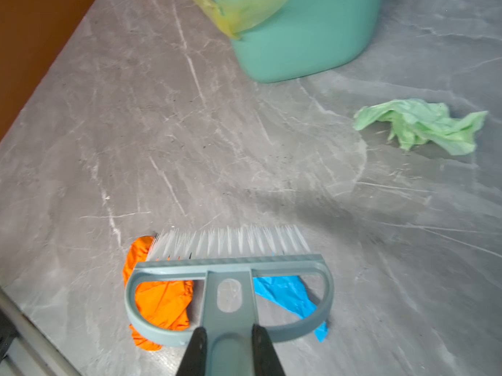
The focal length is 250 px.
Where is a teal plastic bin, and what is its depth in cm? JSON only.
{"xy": [319, 31], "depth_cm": 27.8}
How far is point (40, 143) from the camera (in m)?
0.510
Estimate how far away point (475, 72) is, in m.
0.270
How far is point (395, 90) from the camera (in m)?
0.293
